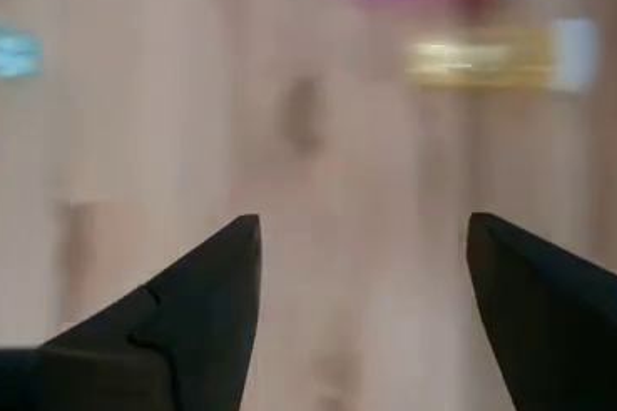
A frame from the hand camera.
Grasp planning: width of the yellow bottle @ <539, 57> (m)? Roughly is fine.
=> 0.02 m
